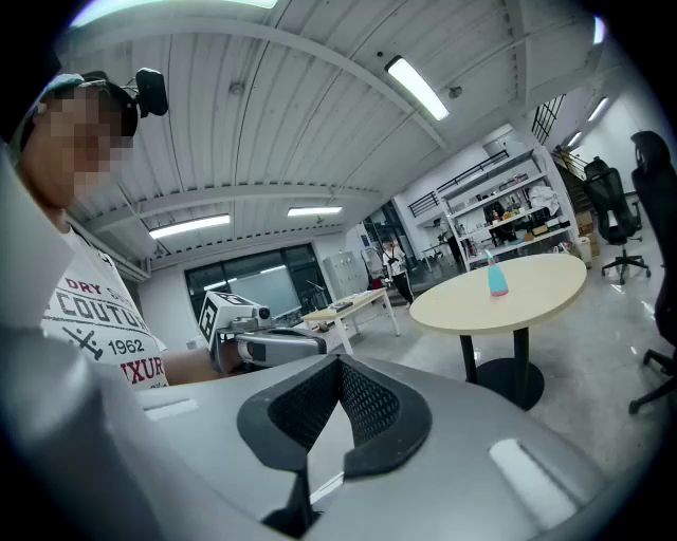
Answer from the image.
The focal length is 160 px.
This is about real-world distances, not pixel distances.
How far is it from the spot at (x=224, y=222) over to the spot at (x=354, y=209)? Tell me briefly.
3.33 m or so.
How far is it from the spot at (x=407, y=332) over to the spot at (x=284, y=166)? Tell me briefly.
3.05 m or so.
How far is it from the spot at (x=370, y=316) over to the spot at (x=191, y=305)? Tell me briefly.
4.04 m or so.
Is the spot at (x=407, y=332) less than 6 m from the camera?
Yes
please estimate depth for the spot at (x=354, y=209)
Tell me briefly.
About 4.33 m.
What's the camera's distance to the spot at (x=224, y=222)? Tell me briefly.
It's 2.03 m away.
